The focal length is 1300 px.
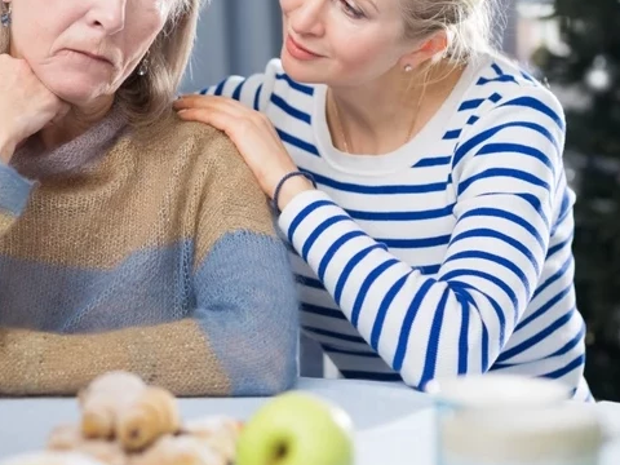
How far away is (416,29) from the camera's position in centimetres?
173

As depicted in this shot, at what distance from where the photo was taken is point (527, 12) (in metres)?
4.40

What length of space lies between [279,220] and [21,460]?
0.81 m

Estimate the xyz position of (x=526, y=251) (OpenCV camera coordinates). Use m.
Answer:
(0.25, 0.02, 1.52)

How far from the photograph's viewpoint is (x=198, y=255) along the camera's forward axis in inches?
59.4

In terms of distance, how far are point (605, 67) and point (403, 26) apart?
1.72 metres

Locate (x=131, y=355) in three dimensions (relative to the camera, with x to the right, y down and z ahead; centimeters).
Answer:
(-18, 12, 127)

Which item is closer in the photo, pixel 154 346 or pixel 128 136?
pixel 154 346

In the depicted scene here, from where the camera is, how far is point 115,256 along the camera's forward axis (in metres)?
1.50

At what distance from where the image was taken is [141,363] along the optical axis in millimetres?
1271

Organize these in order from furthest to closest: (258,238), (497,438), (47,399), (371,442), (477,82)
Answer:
(477,82) > (258,238) > (47,399) > (371,442) > (497,438)

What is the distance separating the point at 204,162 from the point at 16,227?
0.24 metres

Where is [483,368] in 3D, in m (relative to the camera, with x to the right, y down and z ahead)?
(0.19, 0.15, 1.46)

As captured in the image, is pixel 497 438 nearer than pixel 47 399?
Yes

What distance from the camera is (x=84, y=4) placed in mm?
1441

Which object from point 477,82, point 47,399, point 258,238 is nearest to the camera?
point 47,399

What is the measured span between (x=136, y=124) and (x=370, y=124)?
357mm

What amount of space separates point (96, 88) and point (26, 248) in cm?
20

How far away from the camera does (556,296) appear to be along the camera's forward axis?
1.80 metres

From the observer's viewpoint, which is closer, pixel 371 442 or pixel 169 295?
pixel 371 442

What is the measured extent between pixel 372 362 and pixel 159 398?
0.90 metres

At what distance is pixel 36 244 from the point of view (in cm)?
148

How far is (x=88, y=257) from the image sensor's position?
1493 millimetres
